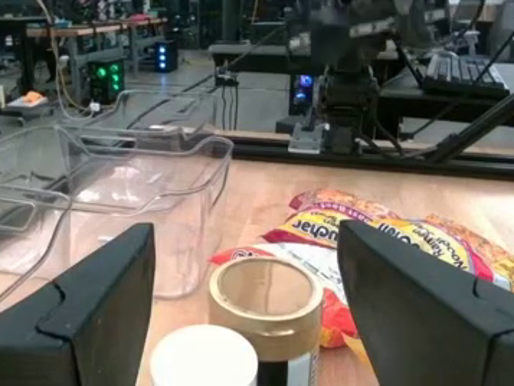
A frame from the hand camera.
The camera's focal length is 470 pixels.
Measured only along the gripper's pointing direction, how far away from the fingertips is the tan-lidded jar located at [264, 291]?
1. 19.5cm
2. 6.7cm
3. 11.5cm
4. 4.0cm
3
For the TCP to reach the white lid, what translation is needed in the TCP frame?
1. left: 0.9cm / down: 8.9cm / forward: 5.5cm
2. left: 0.9cm / up: 8.9cm / forward: 5.5cm
1
gripper cam: up or down to line up with the tan-lidded jar located at [264, 291]?
1. down
2. up
1
To center the gripper on the tan-lidded jar located at [264, 291], go left or right?
1. left
2. right
2
